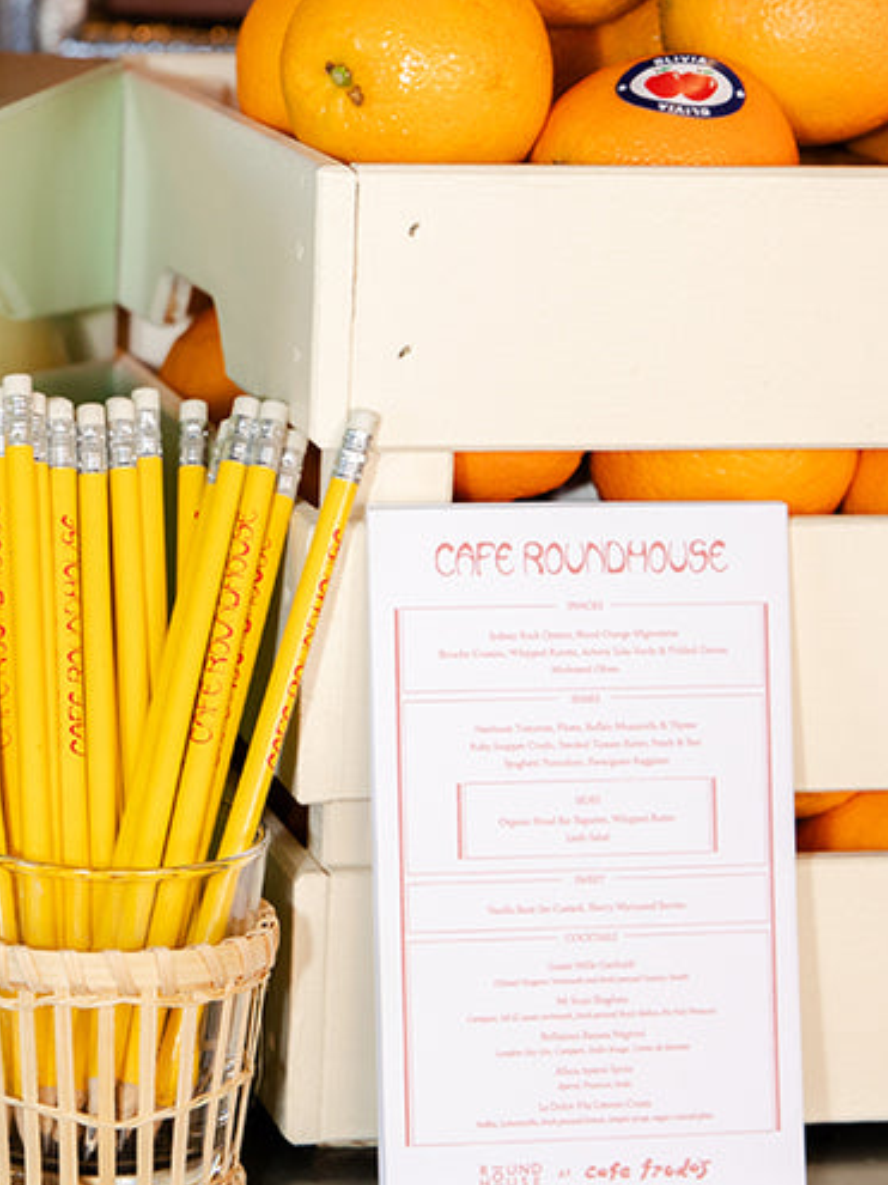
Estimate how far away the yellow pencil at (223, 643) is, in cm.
85.5
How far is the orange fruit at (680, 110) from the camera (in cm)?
90.2
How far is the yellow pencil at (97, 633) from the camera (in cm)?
86.8
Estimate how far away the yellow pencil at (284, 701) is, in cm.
85.2
